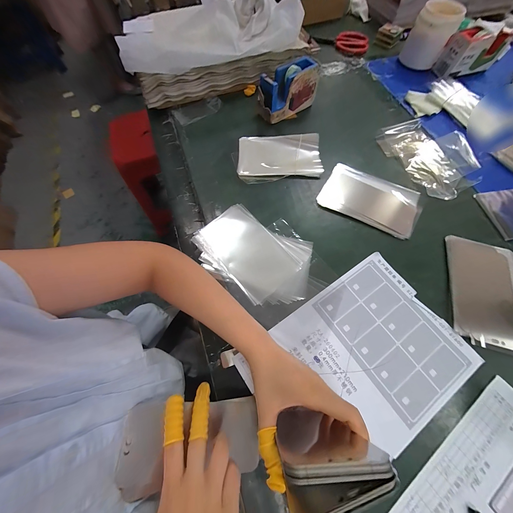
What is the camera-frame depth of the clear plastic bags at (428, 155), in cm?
45.8
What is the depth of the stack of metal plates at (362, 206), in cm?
40.8
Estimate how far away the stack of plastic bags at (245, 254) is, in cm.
37.1
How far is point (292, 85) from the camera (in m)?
0.454
